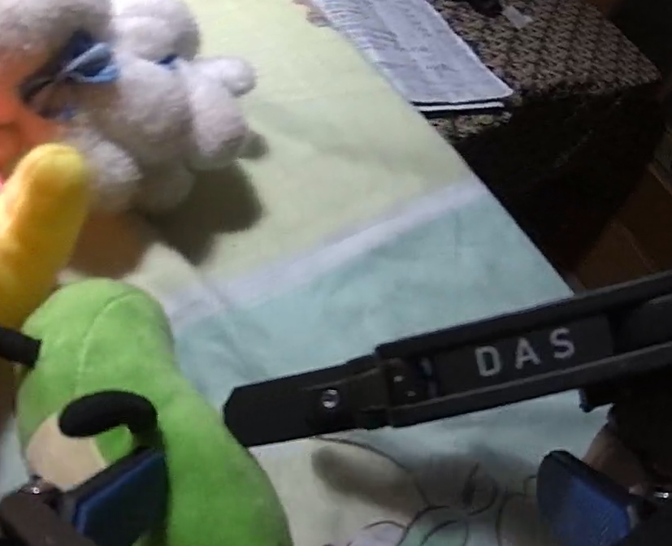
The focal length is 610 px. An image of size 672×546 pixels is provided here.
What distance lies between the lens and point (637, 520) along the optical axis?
8.3cm

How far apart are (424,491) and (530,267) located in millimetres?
162

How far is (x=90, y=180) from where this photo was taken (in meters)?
0.21

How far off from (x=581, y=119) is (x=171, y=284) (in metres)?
0.84

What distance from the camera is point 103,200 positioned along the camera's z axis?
23.2cm

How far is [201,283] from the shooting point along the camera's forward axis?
263 mm

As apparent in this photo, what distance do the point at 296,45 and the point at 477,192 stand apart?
16.0cm

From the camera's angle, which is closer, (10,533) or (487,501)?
(10,533)

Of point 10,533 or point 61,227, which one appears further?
point 61,227

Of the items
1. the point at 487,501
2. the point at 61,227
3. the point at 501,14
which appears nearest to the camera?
the point at 61,227

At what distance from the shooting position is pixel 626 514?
0.09 meters

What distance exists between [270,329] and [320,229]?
6.7 cm

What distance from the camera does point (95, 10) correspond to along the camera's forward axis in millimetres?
215

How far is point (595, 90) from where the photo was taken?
0.85m

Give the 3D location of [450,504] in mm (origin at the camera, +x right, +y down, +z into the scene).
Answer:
(49, 101, 246)

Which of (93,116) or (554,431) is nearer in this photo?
(93,116)

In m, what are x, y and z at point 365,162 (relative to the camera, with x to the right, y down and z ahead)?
(0.017, -0.064, 0.350)

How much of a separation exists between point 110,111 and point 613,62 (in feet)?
3.13

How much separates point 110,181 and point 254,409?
0.12 m

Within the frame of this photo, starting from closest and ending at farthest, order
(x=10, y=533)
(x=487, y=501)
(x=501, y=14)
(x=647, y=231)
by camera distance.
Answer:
(x=10, y=533), (x=487, y=501), (x=501, y=14), (x=647, y=231)

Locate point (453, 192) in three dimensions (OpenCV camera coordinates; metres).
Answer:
(0.071, -0.050, 0.362)

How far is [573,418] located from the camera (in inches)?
11.63

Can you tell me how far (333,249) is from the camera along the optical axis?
11.95 inches
